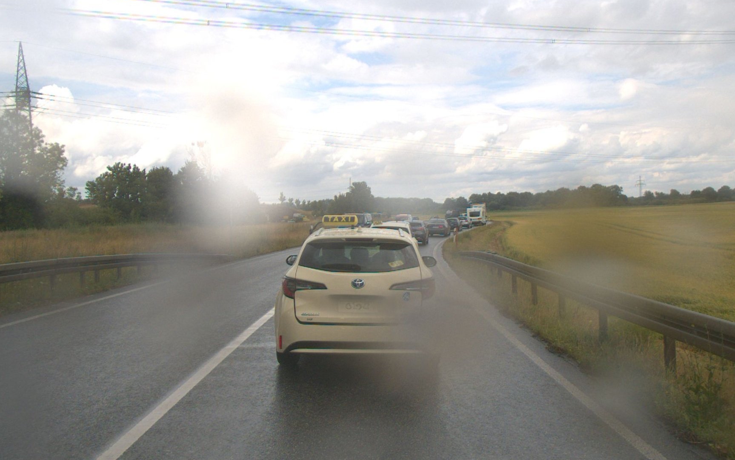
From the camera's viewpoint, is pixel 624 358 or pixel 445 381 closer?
pixel 445 381

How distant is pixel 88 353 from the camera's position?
8028 mm

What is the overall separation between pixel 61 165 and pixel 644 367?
77.2 m

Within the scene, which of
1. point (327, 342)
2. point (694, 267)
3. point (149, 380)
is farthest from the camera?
point (694, 267)

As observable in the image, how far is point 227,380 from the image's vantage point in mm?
6607

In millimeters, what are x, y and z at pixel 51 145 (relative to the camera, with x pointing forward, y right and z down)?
(77219, -35348, -8993)

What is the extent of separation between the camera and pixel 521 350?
8.32 m

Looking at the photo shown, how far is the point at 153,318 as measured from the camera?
1107 cm

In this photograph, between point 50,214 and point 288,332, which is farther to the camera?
point 50,214

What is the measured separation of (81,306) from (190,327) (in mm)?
3306

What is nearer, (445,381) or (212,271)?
(445,381)

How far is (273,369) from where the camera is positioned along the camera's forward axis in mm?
6648

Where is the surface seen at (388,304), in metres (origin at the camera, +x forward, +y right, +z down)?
(6.41, 0.20, 0.66)

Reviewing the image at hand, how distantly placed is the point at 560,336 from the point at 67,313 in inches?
316

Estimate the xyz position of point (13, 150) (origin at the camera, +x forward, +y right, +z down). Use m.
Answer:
(71.08, -36.46, -7.76)

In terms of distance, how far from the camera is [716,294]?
65.3 feet

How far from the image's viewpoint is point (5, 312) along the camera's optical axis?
37.7 feet

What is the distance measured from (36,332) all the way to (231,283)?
7.60 m

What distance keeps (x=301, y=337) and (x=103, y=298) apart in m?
8.64

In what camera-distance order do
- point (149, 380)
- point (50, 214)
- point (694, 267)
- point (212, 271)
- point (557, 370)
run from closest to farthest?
1. point (149, 380)
2. point (557, 370)
3. point (212, 271)
4. point (694, 267)
5. point (50, 214)

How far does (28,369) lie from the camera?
707 centimetres

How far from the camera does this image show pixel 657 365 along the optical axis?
6.93 m

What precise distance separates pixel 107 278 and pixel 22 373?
35.4 feet
